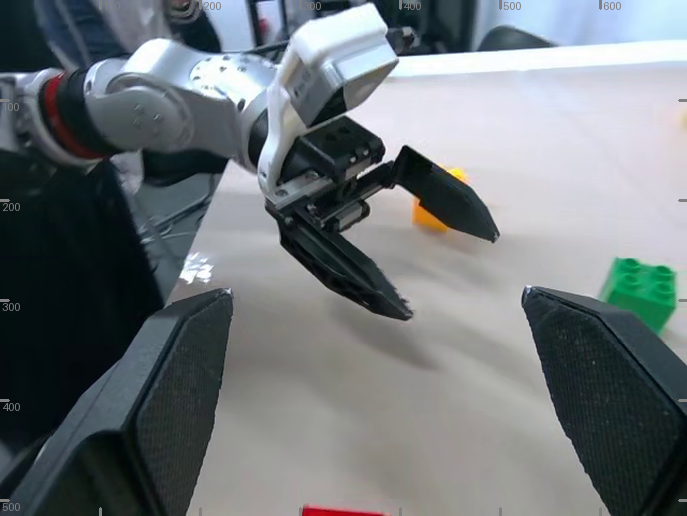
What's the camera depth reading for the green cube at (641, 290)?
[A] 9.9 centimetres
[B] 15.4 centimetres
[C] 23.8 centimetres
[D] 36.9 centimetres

[C] 23.8 centimetres

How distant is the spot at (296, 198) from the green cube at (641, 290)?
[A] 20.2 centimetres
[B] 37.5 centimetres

[A] 20.2 centimetres

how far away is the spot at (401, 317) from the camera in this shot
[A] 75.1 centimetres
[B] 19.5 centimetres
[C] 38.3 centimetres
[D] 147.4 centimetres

[B] 19.5 centimetres

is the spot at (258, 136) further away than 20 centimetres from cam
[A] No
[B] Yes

[B] Yes

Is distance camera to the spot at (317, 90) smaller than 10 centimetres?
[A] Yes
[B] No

[B] No

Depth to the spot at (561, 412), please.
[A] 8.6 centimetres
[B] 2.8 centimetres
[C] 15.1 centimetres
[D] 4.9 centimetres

[A] 8.6 centimetres

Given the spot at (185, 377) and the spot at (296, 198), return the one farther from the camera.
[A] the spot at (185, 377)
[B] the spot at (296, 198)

[B] the spot at (296, 198)

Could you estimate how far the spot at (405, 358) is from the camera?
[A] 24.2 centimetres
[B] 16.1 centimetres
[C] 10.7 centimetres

[A] 24.2 centimetres

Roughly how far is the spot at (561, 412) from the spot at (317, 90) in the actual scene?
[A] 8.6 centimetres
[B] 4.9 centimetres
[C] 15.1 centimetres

[C] 15.1 centimetres

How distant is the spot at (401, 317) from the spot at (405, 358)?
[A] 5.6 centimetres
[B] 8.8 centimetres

[A] 5.6 centimetres

